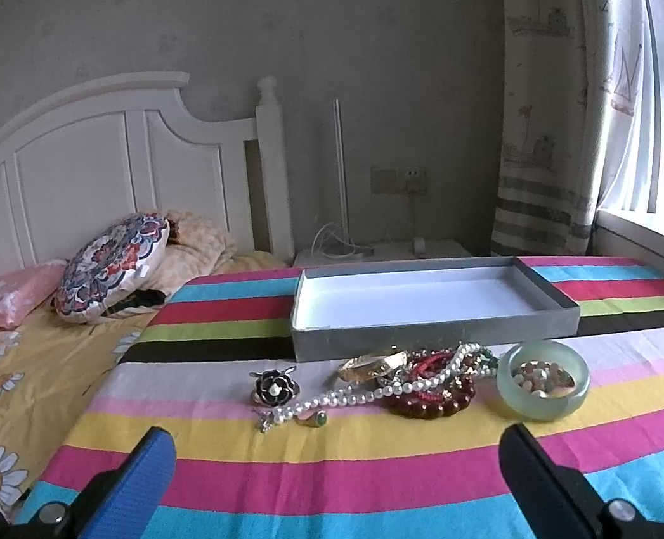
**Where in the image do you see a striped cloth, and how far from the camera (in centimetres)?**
(339, 538), 17.4 cm

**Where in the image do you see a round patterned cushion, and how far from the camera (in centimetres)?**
(112, 266), 82.6 cm

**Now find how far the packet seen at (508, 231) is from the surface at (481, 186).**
Not in frame

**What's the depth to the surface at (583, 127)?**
70.7 cm

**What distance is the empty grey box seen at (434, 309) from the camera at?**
43.3 cm

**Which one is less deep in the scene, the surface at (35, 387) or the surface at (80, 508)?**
The surface at (80, 508)

